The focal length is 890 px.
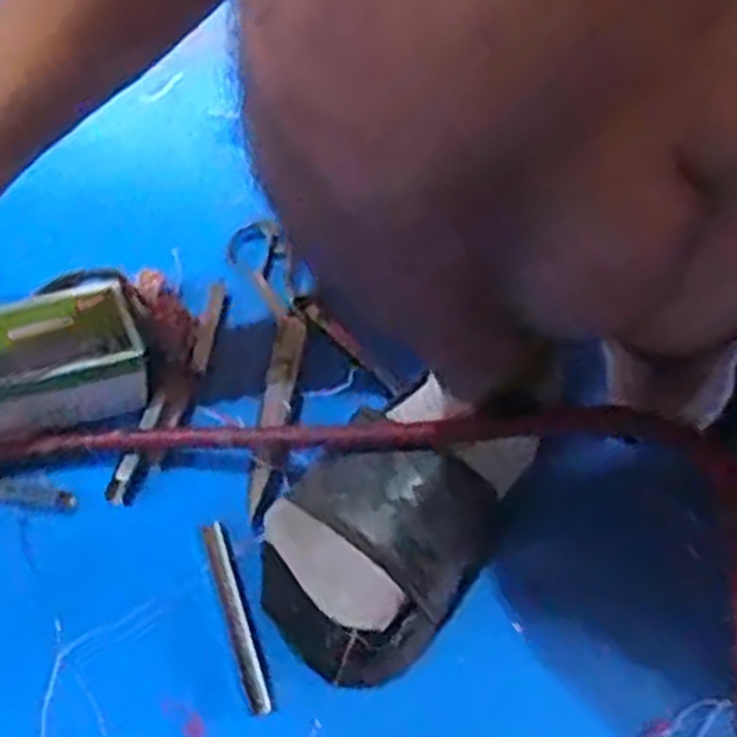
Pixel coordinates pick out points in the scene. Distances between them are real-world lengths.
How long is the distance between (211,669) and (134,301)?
0.217 metres

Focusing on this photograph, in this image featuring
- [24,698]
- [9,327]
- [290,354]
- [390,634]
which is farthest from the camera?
[290,354]

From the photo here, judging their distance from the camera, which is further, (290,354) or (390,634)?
(290,354)

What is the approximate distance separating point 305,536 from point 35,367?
0.178 m

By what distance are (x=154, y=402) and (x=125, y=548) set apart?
0.096 m

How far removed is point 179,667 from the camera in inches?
16.69

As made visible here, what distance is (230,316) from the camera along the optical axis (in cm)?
58.3

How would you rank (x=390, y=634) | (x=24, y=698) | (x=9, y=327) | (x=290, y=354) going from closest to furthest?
1. (x=24, y=698)
2. (x=390, y=634)
3. (x=9, y=327)
4. (x=290, y=354)

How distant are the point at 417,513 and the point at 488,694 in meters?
0.097

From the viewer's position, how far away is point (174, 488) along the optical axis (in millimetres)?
497

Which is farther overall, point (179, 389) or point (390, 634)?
point (179, 389)

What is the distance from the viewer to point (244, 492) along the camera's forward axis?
1.625 ft

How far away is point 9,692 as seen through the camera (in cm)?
40.4

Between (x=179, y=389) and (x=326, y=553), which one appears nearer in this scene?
(x=326, y=553)

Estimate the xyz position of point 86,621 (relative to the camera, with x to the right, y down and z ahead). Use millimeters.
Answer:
(-146, 131, 436)

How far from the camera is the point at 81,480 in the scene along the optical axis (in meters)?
0.488

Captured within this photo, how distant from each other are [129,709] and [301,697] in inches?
3.31

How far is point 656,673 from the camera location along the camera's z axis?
456 millimetres

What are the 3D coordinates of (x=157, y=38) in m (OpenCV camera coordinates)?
(-0.093, -0.143, 0.398)

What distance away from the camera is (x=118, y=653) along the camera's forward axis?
42.5 cm

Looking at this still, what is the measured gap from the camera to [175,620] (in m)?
0.440

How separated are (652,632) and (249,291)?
0.323 m

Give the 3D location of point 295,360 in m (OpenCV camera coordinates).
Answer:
(-0.046, -0.004, 0.551)
